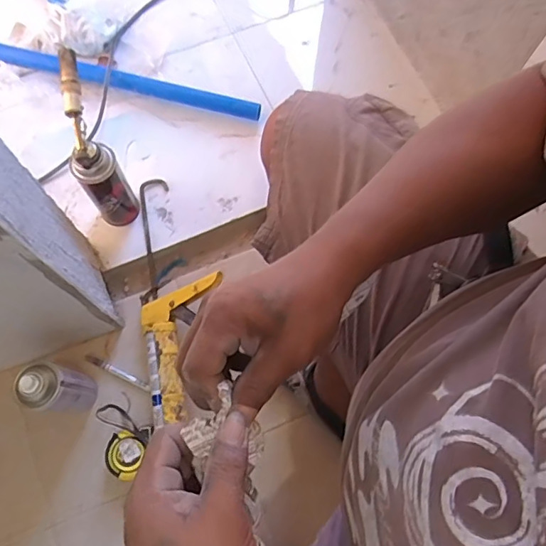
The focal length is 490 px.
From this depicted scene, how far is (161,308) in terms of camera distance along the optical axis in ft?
2.58

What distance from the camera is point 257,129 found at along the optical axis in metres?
0.91

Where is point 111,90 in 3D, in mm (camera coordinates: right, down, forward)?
(-297, -336, 901)

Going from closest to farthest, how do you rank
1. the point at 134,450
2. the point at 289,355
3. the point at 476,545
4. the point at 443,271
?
1. the point at 476,545
2. the point at 289,355
3. the point at 443,271
4. the point at 134,450

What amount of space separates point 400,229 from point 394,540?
0.644ft

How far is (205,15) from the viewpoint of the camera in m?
1.00

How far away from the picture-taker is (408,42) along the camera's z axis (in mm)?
970

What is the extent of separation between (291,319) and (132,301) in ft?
1.90

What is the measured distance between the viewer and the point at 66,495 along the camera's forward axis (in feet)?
2.53

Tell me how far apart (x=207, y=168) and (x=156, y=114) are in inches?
5.80

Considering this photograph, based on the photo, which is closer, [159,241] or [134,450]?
[134,450]

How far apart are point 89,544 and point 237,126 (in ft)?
2.33

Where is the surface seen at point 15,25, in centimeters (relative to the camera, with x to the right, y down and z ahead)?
(-50.3, -48.4, 95.4)

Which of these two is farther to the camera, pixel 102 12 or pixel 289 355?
pixel 102 12

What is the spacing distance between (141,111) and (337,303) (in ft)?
2.42

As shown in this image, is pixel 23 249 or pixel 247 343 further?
pixel 23 249

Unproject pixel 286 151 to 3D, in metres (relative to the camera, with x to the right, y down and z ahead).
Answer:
(0.014, -0.128, 0.517)

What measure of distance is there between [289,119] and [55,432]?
24.59 inches

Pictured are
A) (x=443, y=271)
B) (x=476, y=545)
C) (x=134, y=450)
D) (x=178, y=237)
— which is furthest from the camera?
(x=178, y=237)

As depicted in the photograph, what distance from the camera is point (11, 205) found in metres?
0.50

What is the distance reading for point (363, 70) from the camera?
3.187 ft

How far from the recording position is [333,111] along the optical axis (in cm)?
50.9

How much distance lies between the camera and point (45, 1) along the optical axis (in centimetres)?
96.3
